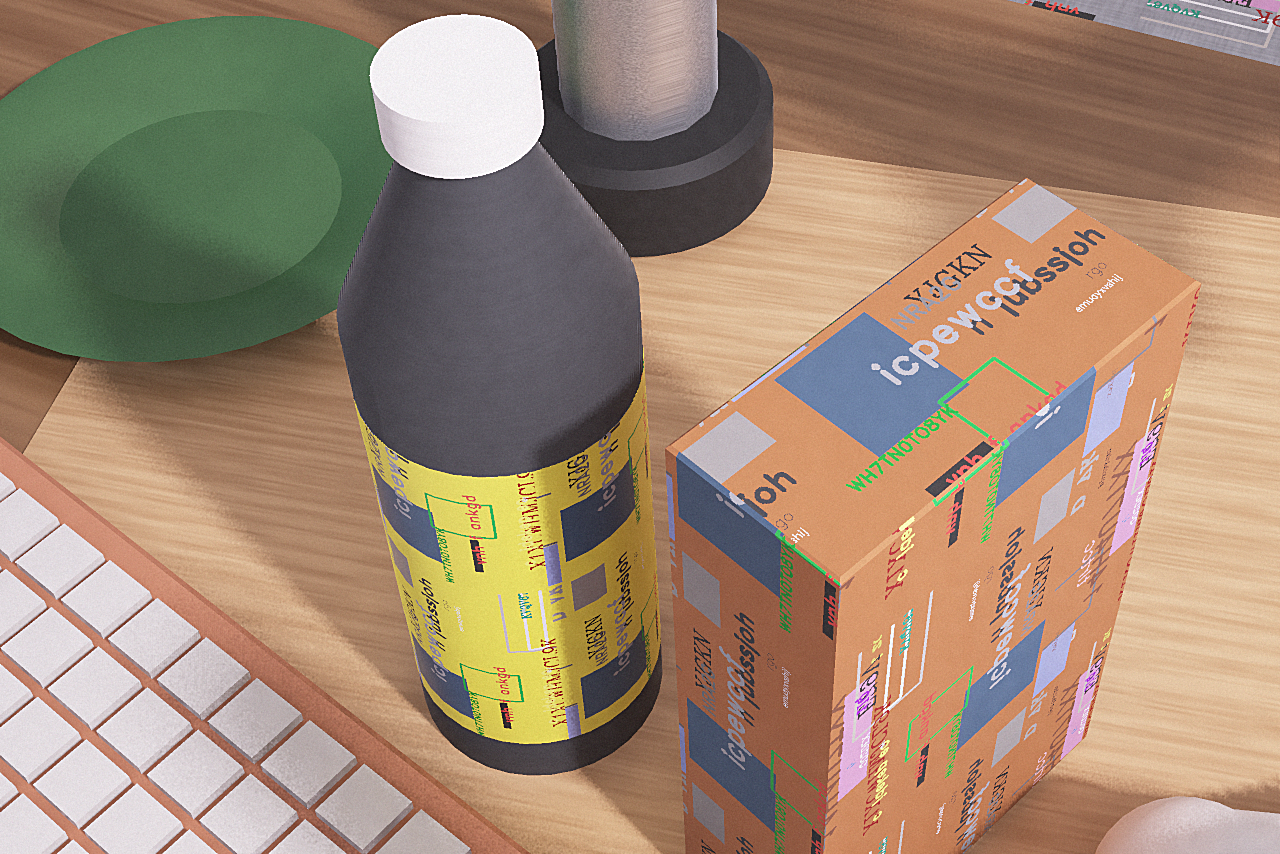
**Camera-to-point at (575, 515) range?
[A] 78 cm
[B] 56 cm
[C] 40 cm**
C

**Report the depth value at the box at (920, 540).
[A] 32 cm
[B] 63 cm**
A

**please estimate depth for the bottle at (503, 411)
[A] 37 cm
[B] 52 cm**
A

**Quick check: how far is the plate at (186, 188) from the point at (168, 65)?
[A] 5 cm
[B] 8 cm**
A

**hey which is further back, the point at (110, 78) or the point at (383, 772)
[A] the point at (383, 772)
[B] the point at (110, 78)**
B

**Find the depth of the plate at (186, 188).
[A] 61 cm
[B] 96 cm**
A

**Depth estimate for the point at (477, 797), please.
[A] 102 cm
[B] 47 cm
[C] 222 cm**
B

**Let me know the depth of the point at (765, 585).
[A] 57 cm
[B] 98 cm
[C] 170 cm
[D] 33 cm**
D

